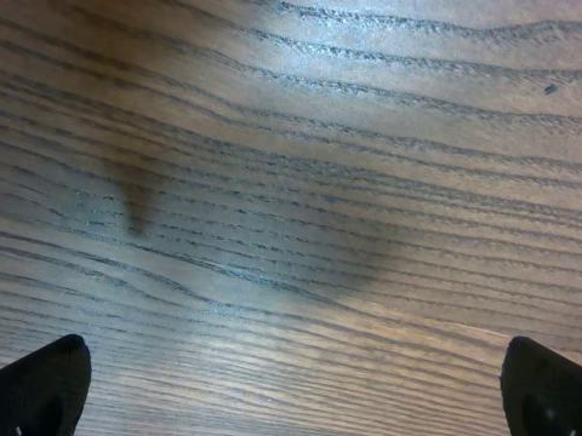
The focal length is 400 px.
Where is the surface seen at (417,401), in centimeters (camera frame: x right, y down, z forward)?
(5.7, 8.3, 17.6)

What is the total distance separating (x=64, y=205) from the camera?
10.8 cm

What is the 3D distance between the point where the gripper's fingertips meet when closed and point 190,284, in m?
0.046

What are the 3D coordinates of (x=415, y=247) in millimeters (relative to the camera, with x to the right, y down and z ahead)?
(42, 10, 133)

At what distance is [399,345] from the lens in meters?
0.156

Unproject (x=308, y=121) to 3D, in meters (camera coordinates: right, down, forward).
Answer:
(0.005, -0.026, 0.107)

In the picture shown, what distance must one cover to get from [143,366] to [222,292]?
0.142 ft

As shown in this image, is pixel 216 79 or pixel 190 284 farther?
pixel 190 284

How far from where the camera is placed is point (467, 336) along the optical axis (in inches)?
6.28

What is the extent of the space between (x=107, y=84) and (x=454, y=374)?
6.73 inches

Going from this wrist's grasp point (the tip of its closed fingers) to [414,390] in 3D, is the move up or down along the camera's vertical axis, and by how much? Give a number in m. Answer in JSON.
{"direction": "down", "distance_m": 0.042}

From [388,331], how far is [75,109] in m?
0.127

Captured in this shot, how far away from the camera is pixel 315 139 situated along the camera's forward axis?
109 millimetres

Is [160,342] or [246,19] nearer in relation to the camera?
[246,19]

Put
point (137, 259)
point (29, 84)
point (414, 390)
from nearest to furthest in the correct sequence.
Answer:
point (29, 84) < point (137, 259) < point (414, 390)

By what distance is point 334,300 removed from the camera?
0.139 meters

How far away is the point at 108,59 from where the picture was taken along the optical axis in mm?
92

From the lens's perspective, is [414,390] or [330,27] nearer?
[330,27]

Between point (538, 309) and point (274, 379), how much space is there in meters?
0.110

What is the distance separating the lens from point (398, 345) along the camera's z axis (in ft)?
0.511

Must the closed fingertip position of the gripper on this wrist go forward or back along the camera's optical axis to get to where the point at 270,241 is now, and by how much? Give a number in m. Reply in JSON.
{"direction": "forward", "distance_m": 0.028}

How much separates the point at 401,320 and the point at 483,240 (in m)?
0.042

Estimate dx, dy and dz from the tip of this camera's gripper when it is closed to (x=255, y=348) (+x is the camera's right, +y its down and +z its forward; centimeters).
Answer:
(-1.2, 1.4, 5.0)

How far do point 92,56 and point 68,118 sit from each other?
17 millimetres

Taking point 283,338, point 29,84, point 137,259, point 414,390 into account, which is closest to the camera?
point 29,84

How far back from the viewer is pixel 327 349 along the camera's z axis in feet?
0.495

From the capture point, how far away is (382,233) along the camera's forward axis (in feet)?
0.420
